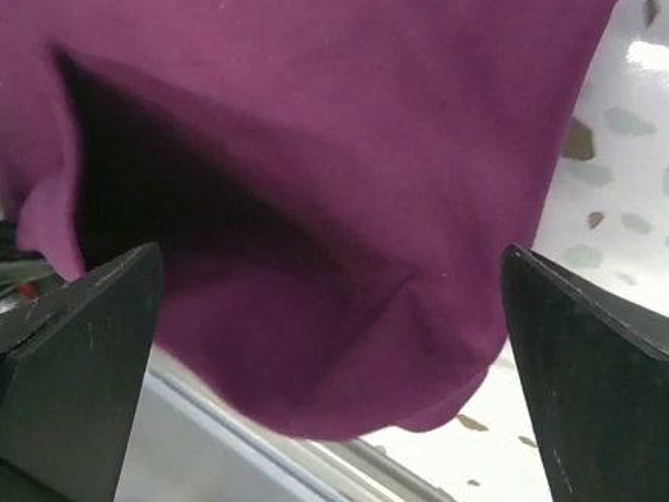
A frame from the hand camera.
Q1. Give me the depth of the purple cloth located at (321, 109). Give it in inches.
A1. about 9 inches

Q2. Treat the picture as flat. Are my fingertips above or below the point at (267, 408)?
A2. above

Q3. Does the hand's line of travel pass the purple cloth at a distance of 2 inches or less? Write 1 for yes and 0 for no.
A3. 1

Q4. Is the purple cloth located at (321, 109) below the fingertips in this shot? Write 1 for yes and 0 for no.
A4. 0

